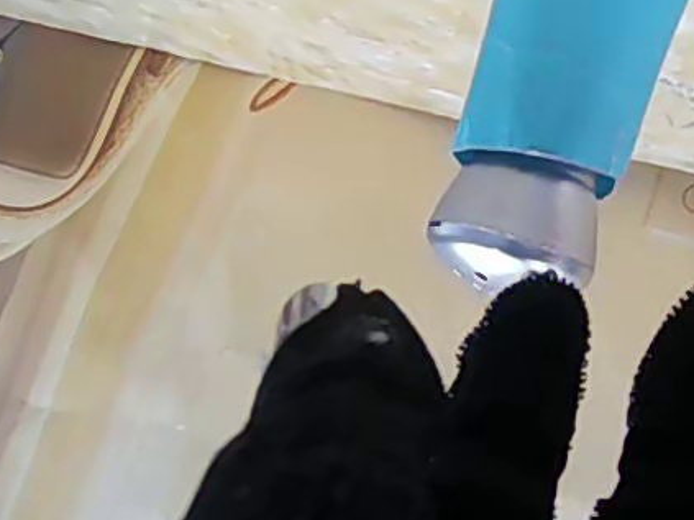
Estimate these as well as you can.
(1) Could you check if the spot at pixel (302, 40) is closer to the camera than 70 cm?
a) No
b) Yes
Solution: b
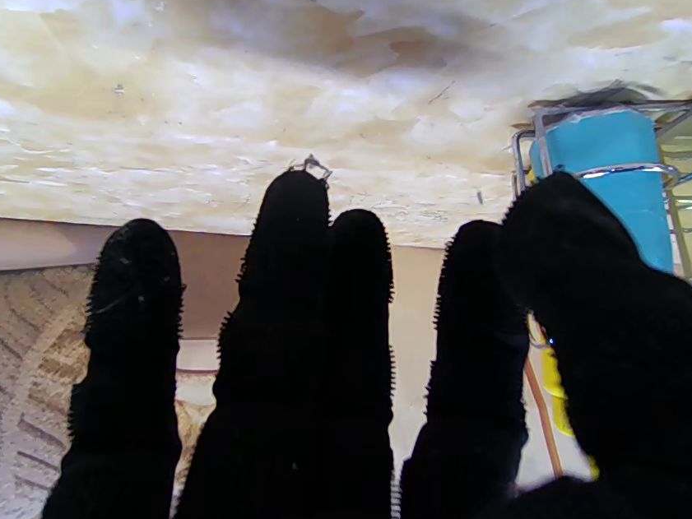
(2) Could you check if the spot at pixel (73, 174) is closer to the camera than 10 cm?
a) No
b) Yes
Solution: a
